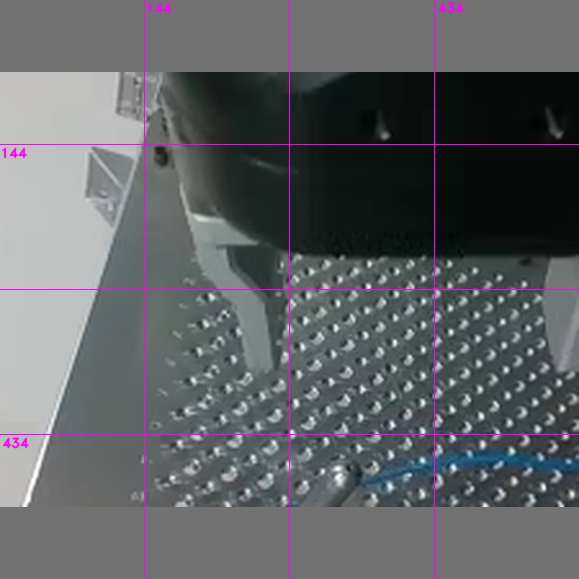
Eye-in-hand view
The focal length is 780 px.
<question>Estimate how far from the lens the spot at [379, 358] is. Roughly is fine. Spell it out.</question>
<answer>forty-nine centimetres</answer>
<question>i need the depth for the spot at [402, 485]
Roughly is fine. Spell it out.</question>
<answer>forty-four centimetres</answer>
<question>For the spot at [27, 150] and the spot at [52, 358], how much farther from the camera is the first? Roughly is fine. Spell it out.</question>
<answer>ten centimetres</answer>
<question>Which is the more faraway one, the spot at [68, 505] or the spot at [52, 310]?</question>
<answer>the spot at [52, 310]</answer>
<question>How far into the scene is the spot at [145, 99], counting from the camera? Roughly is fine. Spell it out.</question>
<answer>sixty-one centimetres</answer>
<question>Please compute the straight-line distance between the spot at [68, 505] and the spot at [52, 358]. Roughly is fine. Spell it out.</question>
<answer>nine centimetres</answer>
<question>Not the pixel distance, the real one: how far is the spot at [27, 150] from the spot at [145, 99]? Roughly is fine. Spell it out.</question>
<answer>eleven centimetres</answer>
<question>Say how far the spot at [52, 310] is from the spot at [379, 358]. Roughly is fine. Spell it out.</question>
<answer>twenty centimetres</answer>
